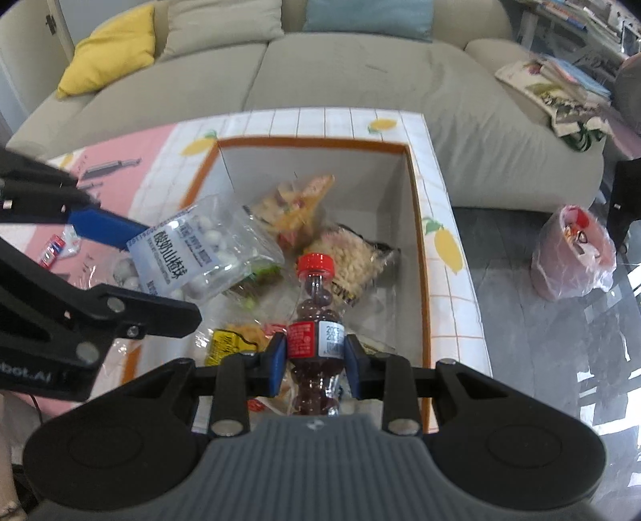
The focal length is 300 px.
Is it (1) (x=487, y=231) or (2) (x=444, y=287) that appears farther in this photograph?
(1) (x=487, y=231)

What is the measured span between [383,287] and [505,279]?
0.64 metres

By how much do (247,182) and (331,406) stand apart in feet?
0.95

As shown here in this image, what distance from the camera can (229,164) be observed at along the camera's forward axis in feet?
1.05

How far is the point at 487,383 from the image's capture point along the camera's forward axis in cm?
6.9

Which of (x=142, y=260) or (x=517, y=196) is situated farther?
(x=517, y=196)

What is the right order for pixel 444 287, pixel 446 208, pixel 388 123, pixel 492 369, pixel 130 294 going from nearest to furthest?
pixel 130 294, pixel 444 287, pixel 446 208, pixel 388 123, pixel 492 369

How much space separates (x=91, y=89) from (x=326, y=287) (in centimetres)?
121.2

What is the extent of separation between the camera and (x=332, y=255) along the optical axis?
27.9 centimetres

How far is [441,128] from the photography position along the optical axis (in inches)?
21.36

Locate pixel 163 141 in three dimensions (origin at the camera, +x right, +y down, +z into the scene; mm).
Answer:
(-295, -247, 486)

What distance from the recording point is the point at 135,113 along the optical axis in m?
0.57

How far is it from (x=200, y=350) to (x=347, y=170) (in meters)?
0.24

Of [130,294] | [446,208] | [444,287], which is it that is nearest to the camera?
[130,294]

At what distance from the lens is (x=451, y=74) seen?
559mm

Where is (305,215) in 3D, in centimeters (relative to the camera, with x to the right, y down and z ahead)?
(-1.0, -4.7, 25.8)

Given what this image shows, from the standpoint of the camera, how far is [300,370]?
0.417ft

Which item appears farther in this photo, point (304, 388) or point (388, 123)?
point (388, 123)

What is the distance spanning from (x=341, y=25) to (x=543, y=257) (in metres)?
0.92

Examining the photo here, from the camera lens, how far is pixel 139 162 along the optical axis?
45.9 centimetres

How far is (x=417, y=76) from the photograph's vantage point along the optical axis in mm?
559

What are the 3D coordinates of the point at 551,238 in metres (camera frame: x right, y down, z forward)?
(0.592, -0.080, 0.583)

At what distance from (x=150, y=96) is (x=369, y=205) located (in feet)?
2.20
